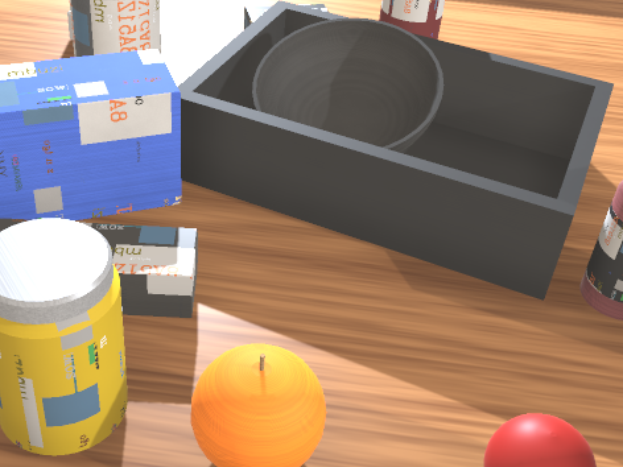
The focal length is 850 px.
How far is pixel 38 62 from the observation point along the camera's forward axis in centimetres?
60.5

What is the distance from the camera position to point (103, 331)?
42.4 centimetres

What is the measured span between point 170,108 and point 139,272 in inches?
5.10

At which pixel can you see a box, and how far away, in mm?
[58,136], 575 mm

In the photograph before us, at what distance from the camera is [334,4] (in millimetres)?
962

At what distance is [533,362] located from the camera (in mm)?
556

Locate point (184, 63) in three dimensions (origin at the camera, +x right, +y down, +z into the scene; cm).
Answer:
(-12.4, -16.6, 82.5)

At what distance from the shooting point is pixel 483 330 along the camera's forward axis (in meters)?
0.574

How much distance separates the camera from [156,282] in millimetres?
536

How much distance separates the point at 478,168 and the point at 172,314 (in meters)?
0.304

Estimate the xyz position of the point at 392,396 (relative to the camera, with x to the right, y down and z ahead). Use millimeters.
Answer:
(49, 99, 522)

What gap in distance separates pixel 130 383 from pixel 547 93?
42.2cm

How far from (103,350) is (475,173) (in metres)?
0.388

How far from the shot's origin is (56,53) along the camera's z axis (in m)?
0.820

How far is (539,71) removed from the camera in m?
0.709
